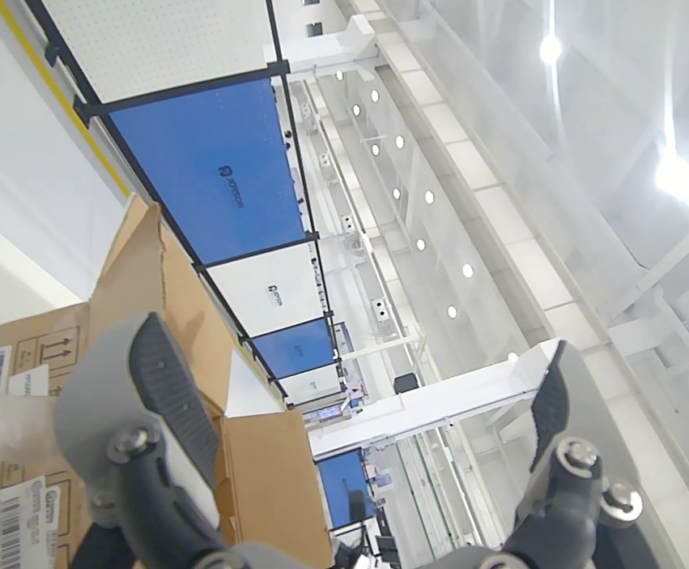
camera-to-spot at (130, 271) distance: 0.26 metres
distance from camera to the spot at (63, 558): 0.21 metres
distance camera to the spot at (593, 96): 4.49 metres
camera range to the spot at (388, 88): 7.78 metres
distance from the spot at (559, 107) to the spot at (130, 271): 5.95 metres
